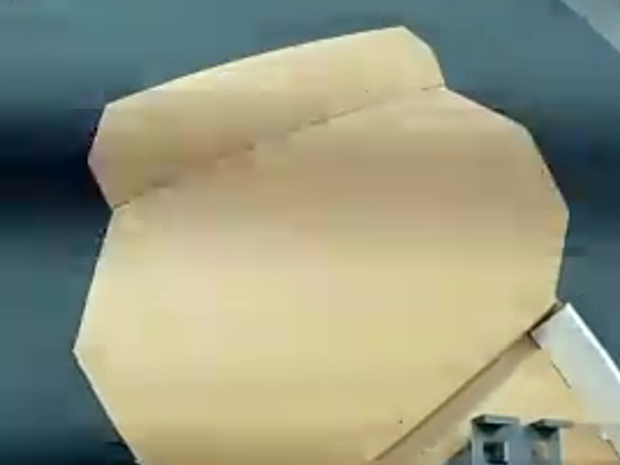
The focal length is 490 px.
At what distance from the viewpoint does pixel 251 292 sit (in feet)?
0.597

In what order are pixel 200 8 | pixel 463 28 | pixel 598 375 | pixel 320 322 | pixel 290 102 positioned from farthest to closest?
pixel 463 28, pixel 200 8, pixel 598 375, pixel 290 102, pixel 320 322

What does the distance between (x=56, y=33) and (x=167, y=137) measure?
0.899 ft

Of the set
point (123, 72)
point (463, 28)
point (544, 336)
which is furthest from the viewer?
point (463, 28)

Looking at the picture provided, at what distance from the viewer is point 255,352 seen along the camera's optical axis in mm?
175

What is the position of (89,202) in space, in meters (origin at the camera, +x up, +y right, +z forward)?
(0.023, -0.131, 0.271)

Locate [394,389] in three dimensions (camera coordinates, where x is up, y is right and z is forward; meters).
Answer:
(-0.065, 0.035, 0.194)

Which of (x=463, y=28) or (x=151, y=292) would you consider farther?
(x=463, y=28)

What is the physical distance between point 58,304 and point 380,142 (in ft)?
0.600

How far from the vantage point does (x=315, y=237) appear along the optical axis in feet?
0.655

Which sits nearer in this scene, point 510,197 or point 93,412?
point 93,412

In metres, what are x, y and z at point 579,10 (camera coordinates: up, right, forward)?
(1.577, 1.673, 2.651)

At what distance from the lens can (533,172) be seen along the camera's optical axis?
0.260m

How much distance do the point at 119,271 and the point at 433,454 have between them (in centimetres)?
17.5

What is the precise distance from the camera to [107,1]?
0.387m

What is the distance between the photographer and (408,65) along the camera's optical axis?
24.6cm

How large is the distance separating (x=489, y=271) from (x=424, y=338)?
0.054m

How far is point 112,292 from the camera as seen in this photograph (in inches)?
6.33

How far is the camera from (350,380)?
187 millimetres

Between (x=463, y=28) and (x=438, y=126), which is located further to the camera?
(x=463, y=28)

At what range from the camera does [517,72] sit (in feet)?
1.455

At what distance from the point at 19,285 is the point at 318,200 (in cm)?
17.1

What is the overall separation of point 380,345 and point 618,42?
3345 mm
